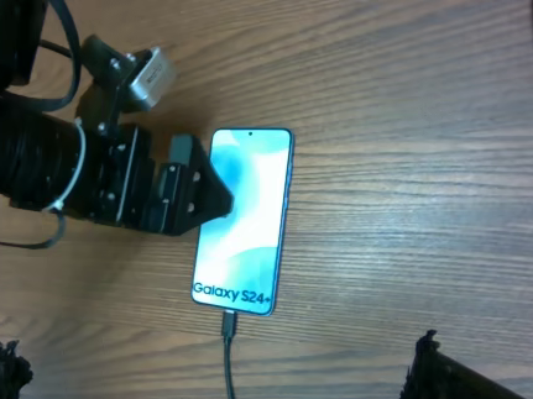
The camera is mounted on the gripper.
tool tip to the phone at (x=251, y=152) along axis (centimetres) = 27
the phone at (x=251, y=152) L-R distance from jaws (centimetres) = 3 to the right
